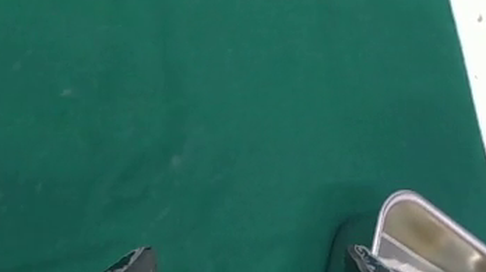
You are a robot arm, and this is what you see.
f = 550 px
| gripper advance to level with the green cloth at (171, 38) | 0.175 meters |
| lateral move to align with the green cloth | Left 0.052 meters |
